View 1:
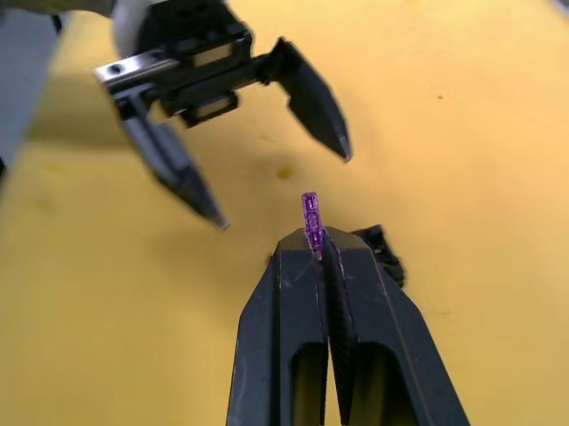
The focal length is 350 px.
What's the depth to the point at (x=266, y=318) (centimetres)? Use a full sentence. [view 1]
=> As far as I can tell, the point at (x=266, y=318) is 7 centimetres from the camera.
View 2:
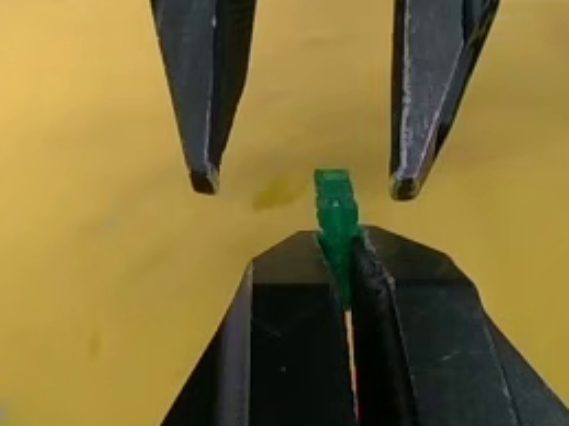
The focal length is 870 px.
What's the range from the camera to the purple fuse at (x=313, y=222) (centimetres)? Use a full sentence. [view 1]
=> From where the picture was taken, the purple fuse at (x=313, y=222) is about 9 centimetres away.
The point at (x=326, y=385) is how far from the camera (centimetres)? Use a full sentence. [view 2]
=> Relative to the camera, the point at (x=326, y=385) sits at a depth of 7 centimetres.
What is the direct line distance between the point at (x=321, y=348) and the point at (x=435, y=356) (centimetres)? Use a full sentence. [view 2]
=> Between the point at (x=321, y=348) and the point at (x=435, y=356), the distance is 1 centimetre.
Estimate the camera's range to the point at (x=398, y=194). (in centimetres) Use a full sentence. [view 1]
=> The distance from the camera to the point at (x=398, y=194) comes out to 23 centimetres.
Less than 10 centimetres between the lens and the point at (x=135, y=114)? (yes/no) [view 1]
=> no
